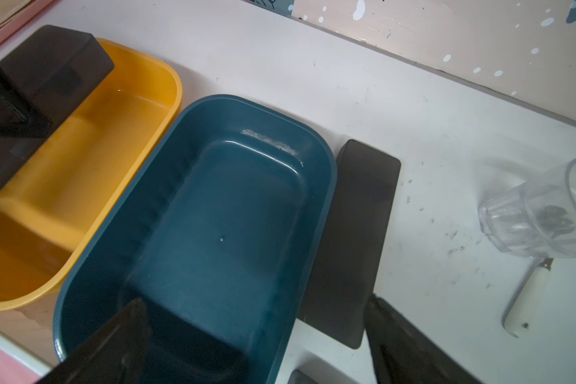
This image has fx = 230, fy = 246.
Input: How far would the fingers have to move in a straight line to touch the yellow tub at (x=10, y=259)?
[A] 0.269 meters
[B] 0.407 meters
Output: A
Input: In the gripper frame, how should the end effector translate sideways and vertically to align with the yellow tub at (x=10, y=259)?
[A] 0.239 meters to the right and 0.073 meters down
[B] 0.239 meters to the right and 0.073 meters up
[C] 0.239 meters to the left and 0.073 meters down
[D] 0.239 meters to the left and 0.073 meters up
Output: C
